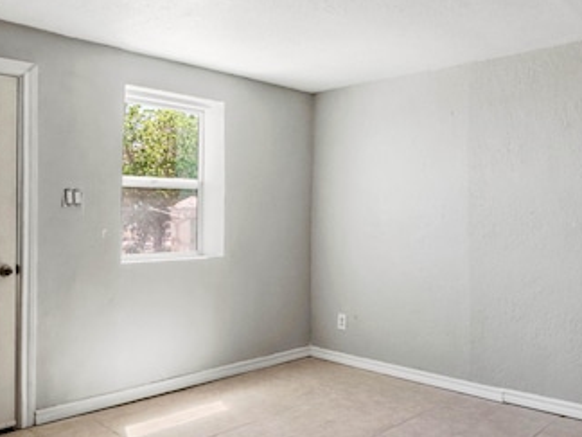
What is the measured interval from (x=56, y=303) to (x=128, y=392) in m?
0.78

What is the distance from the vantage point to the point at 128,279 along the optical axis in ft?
12.6

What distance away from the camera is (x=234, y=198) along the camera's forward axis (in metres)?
4.47

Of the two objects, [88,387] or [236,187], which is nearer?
[88,387]

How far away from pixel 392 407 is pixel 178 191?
7.16ft

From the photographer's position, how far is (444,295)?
4.08 metres

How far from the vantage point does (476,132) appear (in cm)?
391

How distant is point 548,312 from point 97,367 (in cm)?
290

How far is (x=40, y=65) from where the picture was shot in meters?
3.44

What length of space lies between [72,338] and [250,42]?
7.06 feet

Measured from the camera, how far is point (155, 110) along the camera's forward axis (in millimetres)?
4167

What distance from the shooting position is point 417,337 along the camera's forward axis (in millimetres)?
4232

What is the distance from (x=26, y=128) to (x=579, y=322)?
11.5 feet

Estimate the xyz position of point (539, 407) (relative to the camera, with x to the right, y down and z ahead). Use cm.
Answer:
(160, 121, 356)

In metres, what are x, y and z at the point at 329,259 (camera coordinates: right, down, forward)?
(0.34, 0.36, 4.89)

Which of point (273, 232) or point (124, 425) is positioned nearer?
point (124, 425)

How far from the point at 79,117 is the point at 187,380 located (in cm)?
195

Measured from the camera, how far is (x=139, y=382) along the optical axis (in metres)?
3.89

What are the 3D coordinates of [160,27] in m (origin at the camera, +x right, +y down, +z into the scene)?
(-0.75, -1.11, 3.35)

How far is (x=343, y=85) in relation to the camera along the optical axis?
4714 mm

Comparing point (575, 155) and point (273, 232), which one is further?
point (273, 232)
